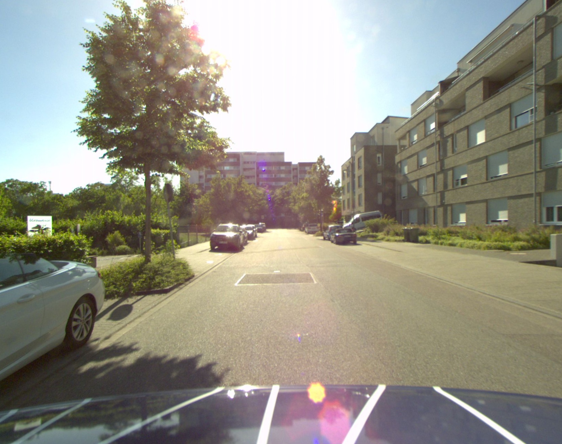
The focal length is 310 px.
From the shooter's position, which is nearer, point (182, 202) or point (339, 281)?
point (339, 281)

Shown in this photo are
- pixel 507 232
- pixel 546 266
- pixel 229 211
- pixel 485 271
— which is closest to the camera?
pixel 485 271

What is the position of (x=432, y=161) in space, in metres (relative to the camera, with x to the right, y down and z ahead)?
(14.49, -5.79, 30.43)

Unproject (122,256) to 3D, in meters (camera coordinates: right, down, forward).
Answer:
(-8.27, 1.81, 16.16)

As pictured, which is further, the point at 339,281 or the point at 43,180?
the point at 43,180

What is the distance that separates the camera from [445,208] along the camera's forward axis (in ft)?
92.0

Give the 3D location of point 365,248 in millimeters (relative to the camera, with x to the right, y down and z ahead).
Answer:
(5728, 1811, 21433)

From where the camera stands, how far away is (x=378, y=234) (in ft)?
114

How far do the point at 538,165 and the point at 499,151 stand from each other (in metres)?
3.46

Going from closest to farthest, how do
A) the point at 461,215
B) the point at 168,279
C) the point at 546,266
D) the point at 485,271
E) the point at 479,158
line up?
the point at 168,279 < the point at 485,271 < the point at 546,266 < the point at 479,158 < the point at 461,215

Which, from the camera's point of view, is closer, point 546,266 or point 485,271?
point 485,271

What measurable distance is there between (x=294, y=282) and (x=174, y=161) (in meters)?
4.66

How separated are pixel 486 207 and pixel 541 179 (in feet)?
16.2

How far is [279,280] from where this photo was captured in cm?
976

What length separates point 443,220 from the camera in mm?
28434

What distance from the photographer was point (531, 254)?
46.7ft

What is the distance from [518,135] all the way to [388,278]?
53.8ft

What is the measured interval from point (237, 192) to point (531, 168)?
3632cm

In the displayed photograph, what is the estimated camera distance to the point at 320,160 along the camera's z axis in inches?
1601

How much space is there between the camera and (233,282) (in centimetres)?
937

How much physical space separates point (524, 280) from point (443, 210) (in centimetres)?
2135

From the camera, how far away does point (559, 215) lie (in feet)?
56.0

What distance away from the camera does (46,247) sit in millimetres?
8606
